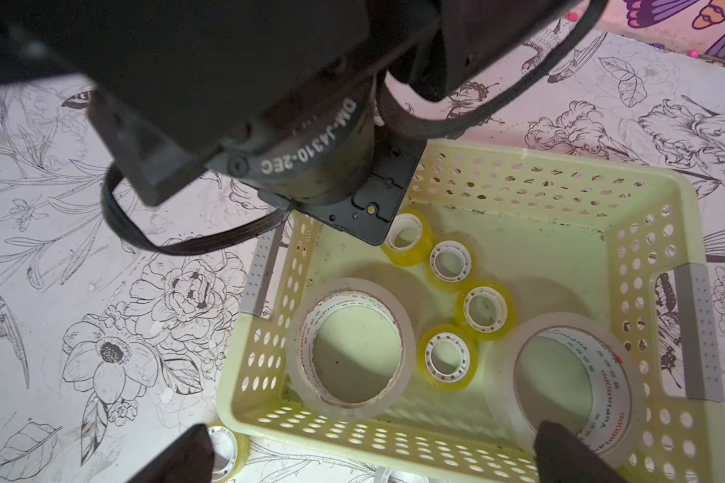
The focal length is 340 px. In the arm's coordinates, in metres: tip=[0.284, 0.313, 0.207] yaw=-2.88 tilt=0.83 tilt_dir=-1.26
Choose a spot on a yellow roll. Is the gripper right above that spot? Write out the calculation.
Yellow roll: at (449, 334)
Where the gripper would land: (387, 411)
Error right in the picture ≈ 0.051 m
Error up in the picture ≈ 0.056 m
Picture right, in the arm's axes = (cos(yaw), sin(yaw)) = (cos(-2.88), sin(-2.88)) = (-0.966, -0.259)
Picture up, in the arm's axes = (-sin(yaw), cos(yaw)) = (0.259, -0.966)
Move = error right × picture right + error up × picture up = 0.051 × (-0.966, -0.259) + 0.056 × (0.259, -0.966) = (-0.035, -0.067) m
Goal = tip + move = (0.284, 0.313) + (-0.035, -0.067) = (0.249, 0.246) m
Length of the move = √((-0.035)² + (-0.067)²) = 0.076 m
Lined up (within 0.02 m)? 0.076 ≥ 0.02, so no
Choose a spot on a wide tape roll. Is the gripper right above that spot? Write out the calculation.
Wide tape roll: at (342, 294)
Where the gripper would land: (387, 411)
Error right in the picture ≈ -0.035 m
Error up in the picture ≈ 0.081 m
Picture right, in the arm's axes = (cos(yaw), sin(yaw)) = (cos(-2.88), sin(-2.88)) = (-0.966, -0.259)
Picture up, in the arm's axes = (-sin(yaw), cos(yaw)) = (0.259, -0.966)
Move = error right × picture right + error up × picture up = -0.035 × (-0.966, -0.259) + 0.081 × (0.259, -0.966) = (0.055, -0.069) m
Goal = tip + move = (0.284, 0.313) + (0.055, -0.069) = (0.339, 0.244) m
Length of the move = √(0.055² + (-0.069)²) = 0.088 m
Lined up (within 0.02 m)? 0.088 ≥ 0.02, so no
